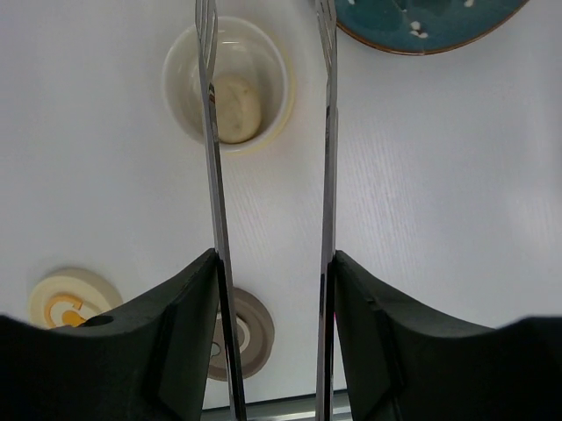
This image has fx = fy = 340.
Q: How much extra depth does point (536, 14) have over point (201, 267) (m)? Number only.
A: 0.179
Q: Give me the difference in range between point (17, 281) and point (470, 138), the first being farther. Give it in m. Number only.
A: 0.095
Q: How far is point (227, 408) from point (17, 281) (m)? Number only.
A: 0.310
Q: distance from camera to point (420, 60) (m)? Number only.
A: 0.315
